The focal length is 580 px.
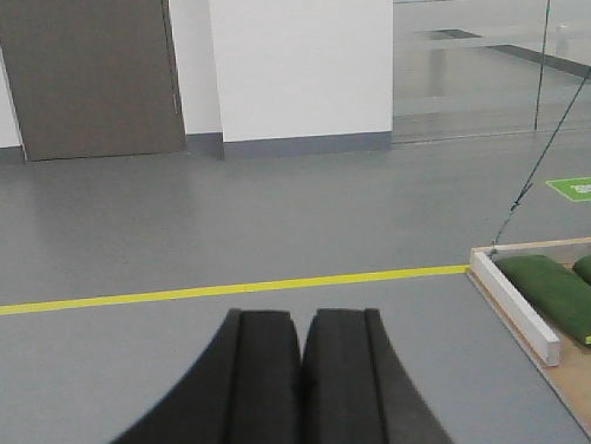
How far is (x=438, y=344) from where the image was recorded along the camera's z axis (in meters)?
1.599

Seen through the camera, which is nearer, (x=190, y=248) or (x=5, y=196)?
(x=190, y=248)

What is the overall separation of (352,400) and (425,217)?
2315 mm

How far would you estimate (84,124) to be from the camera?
3.291 metres

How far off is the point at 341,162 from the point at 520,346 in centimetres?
165.3

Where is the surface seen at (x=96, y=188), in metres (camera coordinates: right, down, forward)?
(-0.975, -0.165, 2.888)

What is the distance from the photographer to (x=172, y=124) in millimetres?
3331

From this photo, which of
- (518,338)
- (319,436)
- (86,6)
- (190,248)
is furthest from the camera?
(86,6)

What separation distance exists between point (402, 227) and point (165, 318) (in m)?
0.986

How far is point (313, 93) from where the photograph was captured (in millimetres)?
3090

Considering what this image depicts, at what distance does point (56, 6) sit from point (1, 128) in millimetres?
740

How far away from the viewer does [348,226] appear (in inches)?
91.43

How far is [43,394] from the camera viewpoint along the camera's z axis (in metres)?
1.506

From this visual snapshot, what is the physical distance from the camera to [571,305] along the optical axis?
1.569 m

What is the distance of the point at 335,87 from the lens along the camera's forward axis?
3.087 meters

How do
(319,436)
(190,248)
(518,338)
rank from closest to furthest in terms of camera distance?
(319,436)
(518,338)
(190,248)

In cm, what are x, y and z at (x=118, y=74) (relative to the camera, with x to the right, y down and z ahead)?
(-96.5, -80.3, 319.9)

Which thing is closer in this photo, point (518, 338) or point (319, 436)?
point (319, 436)

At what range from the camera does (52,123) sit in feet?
10.734

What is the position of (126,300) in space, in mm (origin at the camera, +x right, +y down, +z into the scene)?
(-541, 252, 1905)

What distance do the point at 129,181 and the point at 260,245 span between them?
3.525 ft

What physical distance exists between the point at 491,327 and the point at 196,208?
140.1 centimetres

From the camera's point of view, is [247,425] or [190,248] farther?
[190,248]
